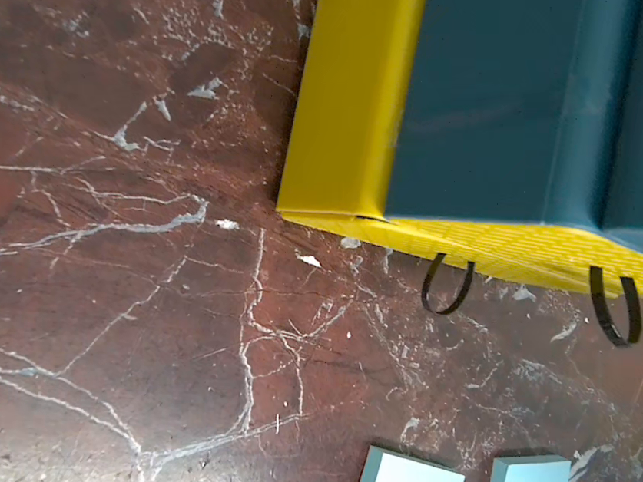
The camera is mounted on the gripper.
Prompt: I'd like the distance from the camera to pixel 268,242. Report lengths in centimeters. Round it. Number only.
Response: 25

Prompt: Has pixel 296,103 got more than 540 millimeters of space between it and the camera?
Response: no

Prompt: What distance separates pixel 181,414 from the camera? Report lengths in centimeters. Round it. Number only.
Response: 23

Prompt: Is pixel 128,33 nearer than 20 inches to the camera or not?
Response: yes

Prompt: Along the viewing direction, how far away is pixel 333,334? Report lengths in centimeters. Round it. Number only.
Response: 28

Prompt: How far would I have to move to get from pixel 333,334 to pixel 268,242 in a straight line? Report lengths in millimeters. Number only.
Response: 63

